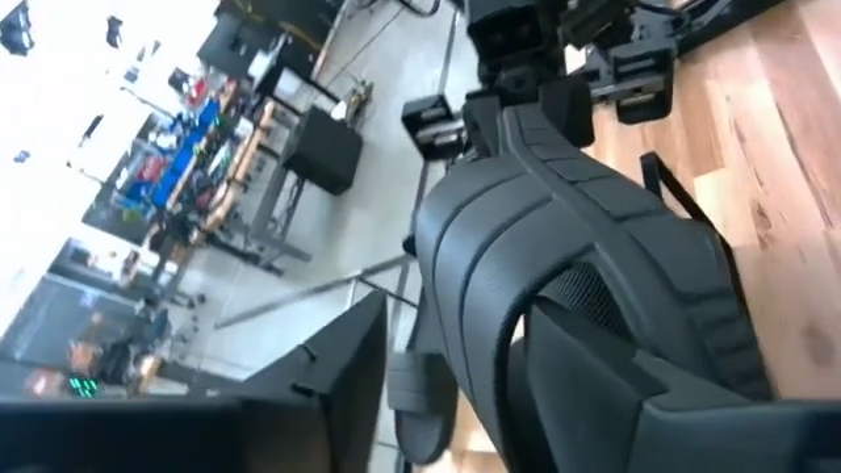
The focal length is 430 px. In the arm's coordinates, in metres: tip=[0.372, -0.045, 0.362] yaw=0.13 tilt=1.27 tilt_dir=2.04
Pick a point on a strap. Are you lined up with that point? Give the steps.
Strap: pixel (489, 296)
Spot straight below the gripper: (472, 319)
Gap right in the picture ≈ 0.007 m
Gap up in the picture ≈ 0.003 m
Picture right, in the arm's axes = (cos(yaw), sin(yaw)) = (cos(0.13), sin(0.13)) = (0.992, 0.130)
Picture up, in the arm's axes = (-sin(yaw), cos(yaw)) = (-0.130, 0.992)
Move = gap right · picture right + gap up · picture up = 0.007 · (0.992, 0.130) + 0.003 · (-0.130, 0.992) = (0.007, 0.004) m
New position = tip + move = (0.372, -0.045) + (0.007, 0.004) = (0.379, -0.041) m
Distance to move = √(0.007² + 0.004²) = 0.008 m
Lined up (within 0.02 m)? 0.008 < 0.02, so yes
